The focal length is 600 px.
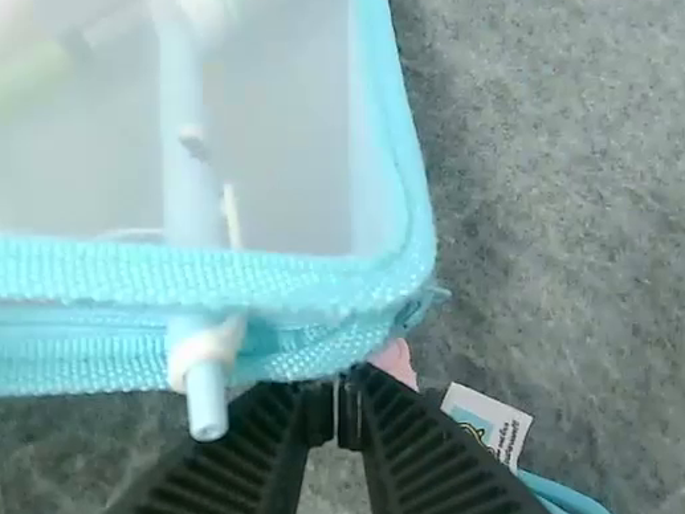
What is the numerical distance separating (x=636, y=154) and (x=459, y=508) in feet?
0.611

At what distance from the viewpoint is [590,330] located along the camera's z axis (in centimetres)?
20.2

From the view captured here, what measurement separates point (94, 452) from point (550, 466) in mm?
141

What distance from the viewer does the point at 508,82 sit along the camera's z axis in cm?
23.5

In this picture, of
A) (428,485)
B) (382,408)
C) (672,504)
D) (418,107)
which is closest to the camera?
(428,485)

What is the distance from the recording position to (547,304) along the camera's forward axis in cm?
20.5

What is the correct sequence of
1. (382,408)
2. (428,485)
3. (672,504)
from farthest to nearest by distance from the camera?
(672,504) → (382,408) → (428,485)

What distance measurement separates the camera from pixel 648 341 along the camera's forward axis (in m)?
0.202

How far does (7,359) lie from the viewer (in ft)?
0.361

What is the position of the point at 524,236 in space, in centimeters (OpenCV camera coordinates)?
(6.6, -0.8, 21.3)

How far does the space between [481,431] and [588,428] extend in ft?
0.120

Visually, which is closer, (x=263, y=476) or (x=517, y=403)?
(x=263, y=476)

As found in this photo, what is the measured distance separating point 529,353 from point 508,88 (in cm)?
10.5

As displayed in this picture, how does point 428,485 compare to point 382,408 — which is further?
point 382,408

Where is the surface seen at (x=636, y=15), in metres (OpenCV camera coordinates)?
(0.124, -0.102, 0.248)

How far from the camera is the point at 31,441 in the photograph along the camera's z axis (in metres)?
0.184

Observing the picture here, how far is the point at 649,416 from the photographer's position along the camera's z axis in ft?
0.634

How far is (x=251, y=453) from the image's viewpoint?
97mm

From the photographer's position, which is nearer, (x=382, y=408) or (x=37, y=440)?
(x=382, y=408)

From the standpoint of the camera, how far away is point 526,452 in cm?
18.8

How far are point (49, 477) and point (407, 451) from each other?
0.130m

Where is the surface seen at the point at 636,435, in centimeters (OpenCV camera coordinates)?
(9.7, 5.9, 19.1)
